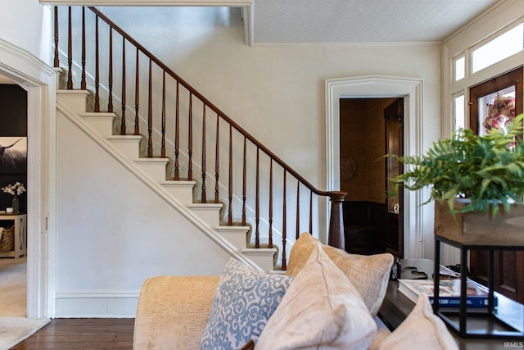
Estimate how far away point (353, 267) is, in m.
1.137
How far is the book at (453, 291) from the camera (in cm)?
126.4
